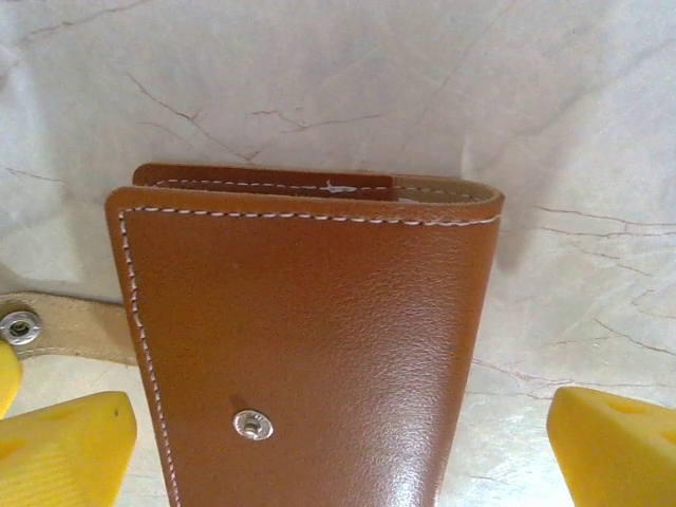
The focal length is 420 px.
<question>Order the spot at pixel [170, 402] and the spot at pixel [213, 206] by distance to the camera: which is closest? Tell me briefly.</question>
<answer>the spot at pixel [213, 206]</answer>
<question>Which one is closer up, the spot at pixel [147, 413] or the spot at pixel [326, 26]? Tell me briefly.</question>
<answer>Should be the spot at pixel [326, 26].</answer>
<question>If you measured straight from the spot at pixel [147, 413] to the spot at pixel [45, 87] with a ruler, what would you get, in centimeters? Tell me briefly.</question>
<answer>~9.9 centimetres</answer>
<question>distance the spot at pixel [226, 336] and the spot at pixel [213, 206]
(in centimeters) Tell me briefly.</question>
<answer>Close to 2.7 centimetres.</answer>
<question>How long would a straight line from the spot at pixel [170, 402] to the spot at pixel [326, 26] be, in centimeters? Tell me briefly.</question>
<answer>Roughly 8.6 centimetres in a straight line.</answer>
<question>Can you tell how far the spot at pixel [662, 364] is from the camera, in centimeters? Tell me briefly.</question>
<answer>Around 9.7 centimetres.</answer>
